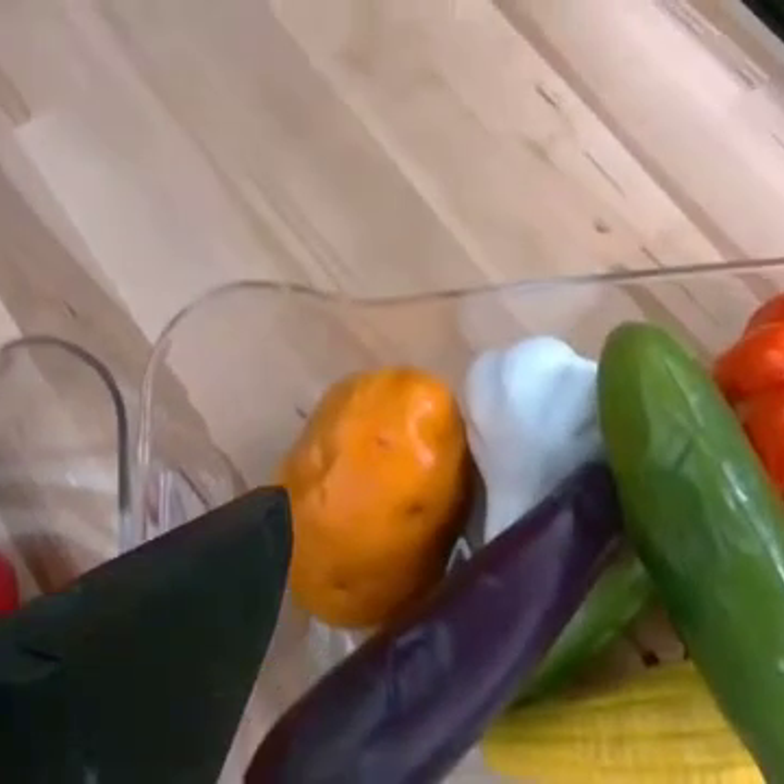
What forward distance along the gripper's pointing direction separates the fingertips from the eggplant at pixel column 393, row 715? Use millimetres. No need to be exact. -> 52 millimetres.
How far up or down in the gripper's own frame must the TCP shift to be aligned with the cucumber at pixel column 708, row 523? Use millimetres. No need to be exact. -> Down 39 millimetres.
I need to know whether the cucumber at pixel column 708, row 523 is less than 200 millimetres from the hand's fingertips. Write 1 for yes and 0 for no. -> 1
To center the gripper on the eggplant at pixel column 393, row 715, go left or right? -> Left.
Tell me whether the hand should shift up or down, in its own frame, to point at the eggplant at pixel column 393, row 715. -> Down.
